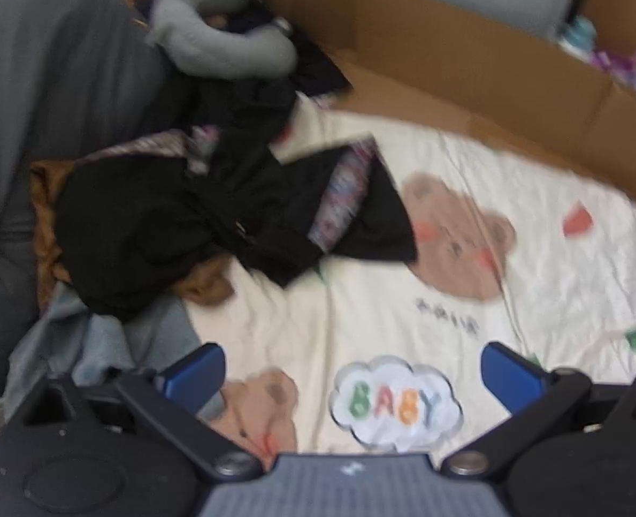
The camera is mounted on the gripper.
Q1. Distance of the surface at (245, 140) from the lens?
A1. 0.572 meters

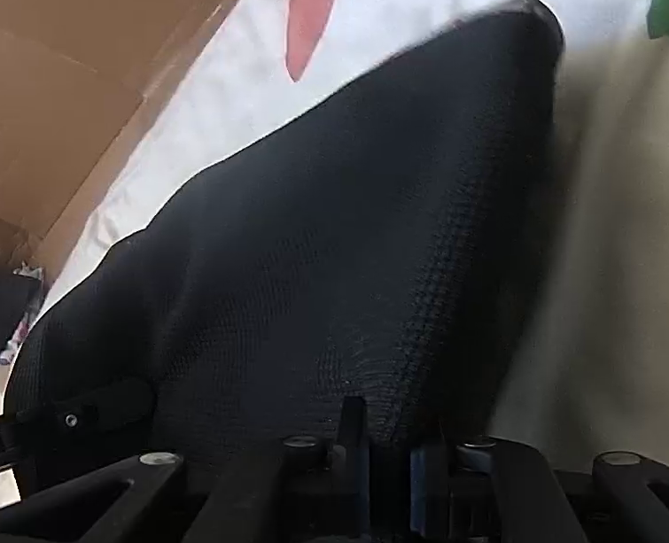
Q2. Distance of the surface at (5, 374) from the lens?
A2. 0.619 meters

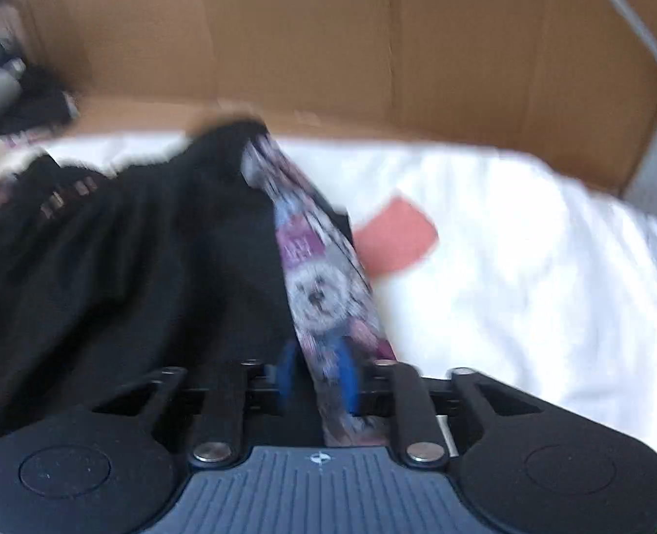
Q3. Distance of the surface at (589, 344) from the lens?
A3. 0.154 meters

